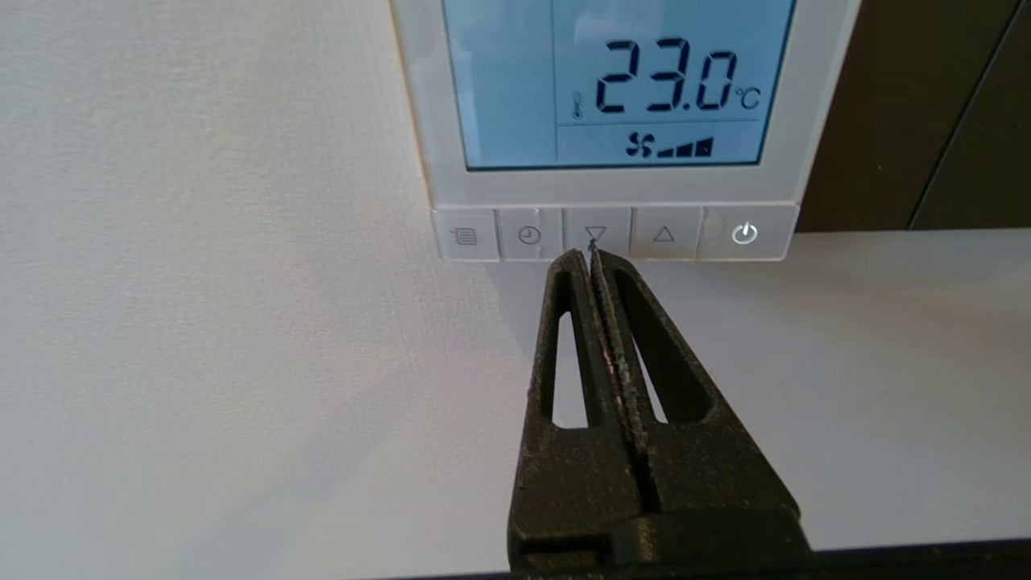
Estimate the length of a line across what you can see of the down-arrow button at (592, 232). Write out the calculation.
Physical size ≈ 1.6 cm
Opposite edges: (564, 232), (630, 232)
Apparent size = 630 − 564 = 66 px
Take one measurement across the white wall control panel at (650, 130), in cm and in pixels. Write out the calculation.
Physical size ≈ 8.5 cm
Opposite edges: (416, 130), (821, 130)
Apparent size = 821 − 416 = 405 px
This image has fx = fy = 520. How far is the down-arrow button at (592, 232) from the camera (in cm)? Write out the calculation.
Depth = focal length × physical size / apparent size = 520 × 1.6 / 66 = 12.6 cm
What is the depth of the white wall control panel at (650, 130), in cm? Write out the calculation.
Depth = focal length × physical size / apparent size = 520 × 8.5 / 405 = 10.9 cm
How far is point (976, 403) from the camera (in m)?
0.17
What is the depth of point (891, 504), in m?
0.20
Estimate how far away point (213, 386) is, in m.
0.20
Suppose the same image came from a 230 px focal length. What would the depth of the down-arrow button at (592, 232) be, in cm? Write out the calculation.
Depth = focal length × physical size / apparent size = 230 × 1.6 / 66 = 5.6 cm
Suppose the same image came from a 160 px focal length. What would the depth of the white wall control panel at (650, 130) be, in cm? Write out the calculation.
Depth = focal length × physical size / apparent size = 160 × 8.5 / 405 = 3.4 cm
